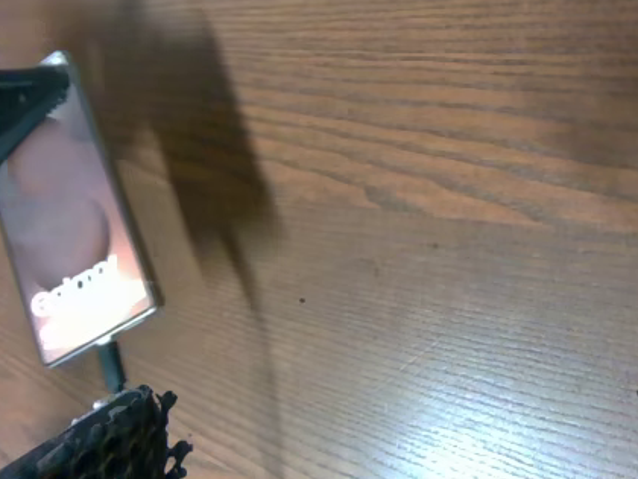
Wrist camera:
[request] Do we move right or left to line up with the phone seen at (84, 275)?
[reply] left
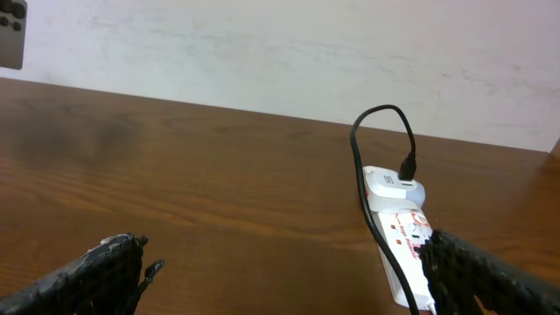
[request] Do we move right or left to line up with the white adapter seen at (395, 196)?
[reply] right
